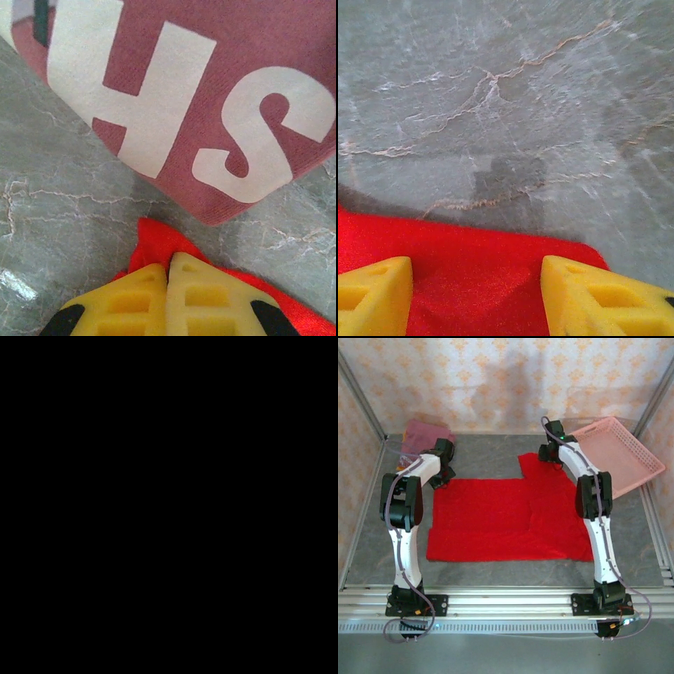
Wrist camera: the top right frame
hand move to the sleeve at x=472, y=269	0.001 m left; 0.004 m down; 0.004 m forward
